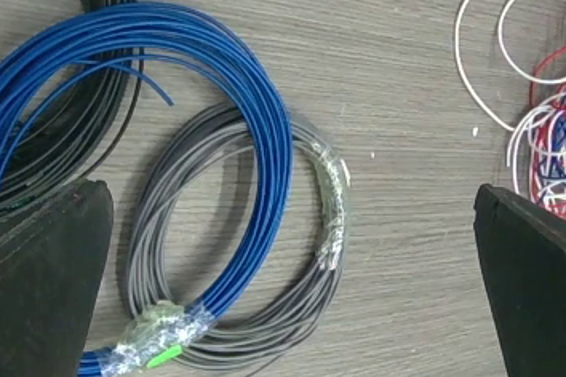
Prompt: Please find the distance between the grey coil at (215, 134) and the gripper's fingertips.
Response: 12.4 cm

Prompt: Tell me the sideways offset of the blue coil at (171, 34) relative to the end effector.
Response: 4.7 cm left

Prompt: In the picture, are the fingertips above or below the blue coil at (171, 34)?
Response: below

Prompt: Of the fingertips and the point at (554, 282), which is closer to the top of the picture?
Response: the fingertips

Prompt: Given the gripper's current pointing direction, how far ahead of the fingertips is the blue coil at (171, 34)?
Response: 9.6 cm

